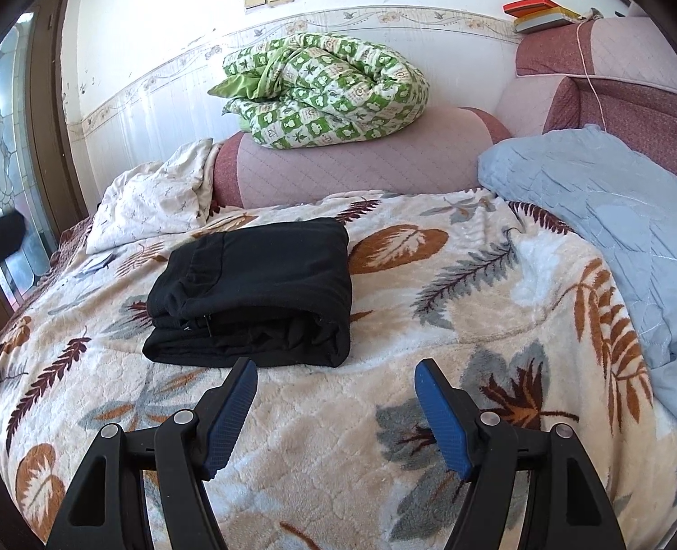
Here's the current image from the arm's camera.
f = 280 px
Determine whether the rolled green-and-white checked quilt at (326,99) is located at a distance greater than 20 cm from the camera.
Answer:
yes
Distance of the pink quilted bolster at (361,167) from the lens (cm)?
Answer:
58.8 cm
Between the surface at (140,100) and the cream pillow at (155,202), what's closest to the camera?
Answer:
the cream pillow at (155,202)
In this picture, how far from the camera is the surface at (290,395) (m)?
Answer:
0.181 m
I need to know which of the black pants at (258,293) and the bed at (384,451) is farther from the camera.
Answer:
the black pants
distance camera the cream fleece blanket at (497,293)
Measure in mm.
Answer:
258 mm
